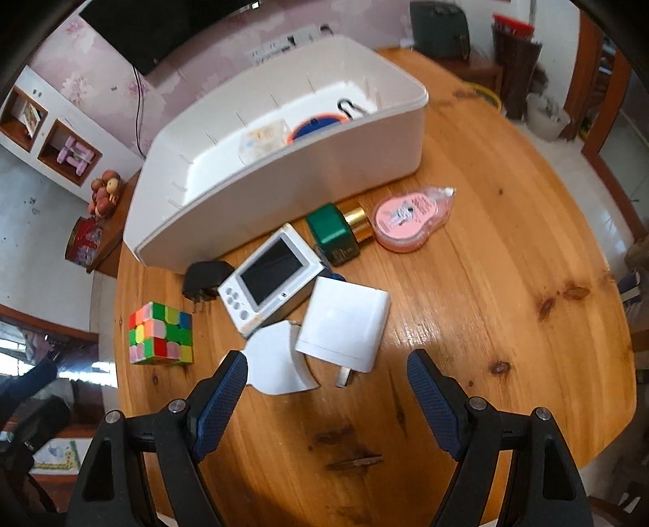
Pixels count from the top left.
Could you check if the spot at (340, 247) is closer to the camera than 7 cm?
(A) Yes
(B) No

B

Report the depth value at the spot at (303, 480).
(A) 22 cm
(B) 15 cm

B

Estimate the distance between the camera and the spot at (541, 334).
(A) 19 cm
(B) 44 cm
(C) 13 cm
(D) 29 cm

C

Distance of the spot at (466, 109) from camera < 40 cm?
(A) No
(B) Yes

B

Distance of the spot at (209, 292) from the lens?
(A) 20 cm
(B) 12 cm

A

